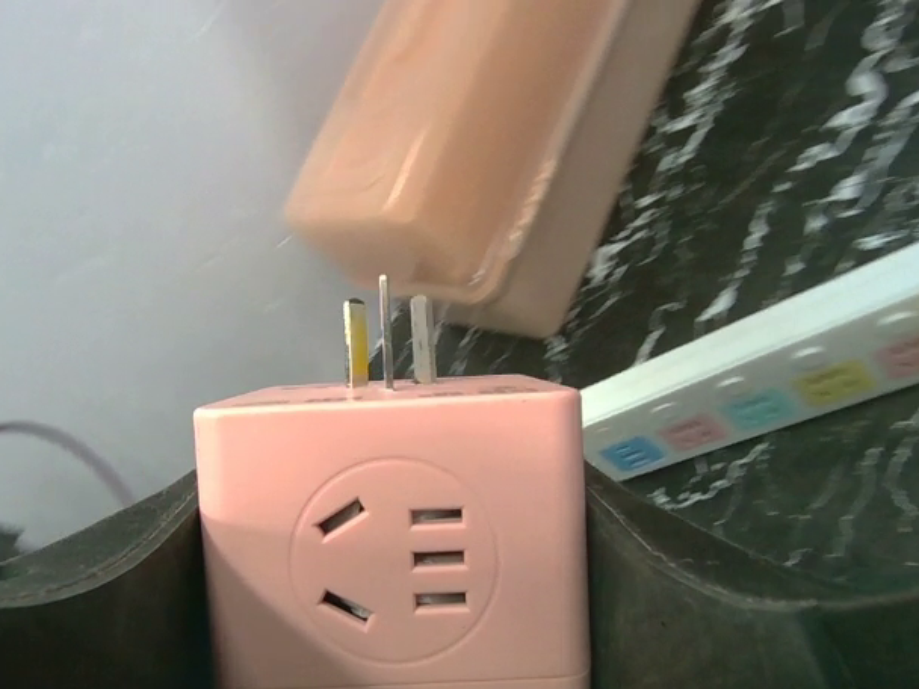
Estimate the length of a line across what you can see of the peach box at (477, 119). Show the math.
Actual size ~ 26.3 cm
Opposite edges: (352, 66), (622, 181)
Size in pixels = sqrt((622 - 352)**2 + (181 - 66)**2) = 293 px
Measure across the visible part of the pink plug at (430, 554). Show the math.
Actual size ~ 5.7 cm
Opposite edges: (206, 565), (585, 548)
Size in pixels = sqrt((585 - 206)**2 + (565 - 548)**2) = 379 px
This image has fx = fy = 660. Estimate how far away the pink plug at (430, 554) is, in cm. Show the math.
Distance = focal length * actual size / size in pixels = 660 * 5.7 / 379 = 9.9 cm
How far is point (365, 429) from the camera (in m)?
0.10
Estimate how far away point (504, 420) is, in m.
0.10
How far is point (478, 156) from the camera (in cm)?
47.8
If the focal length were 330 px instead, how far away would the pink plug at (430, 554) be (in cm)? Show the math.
Distance = focal length * actual size / size in pixels = 330 * 5.7 / 379 = 5.0 cm
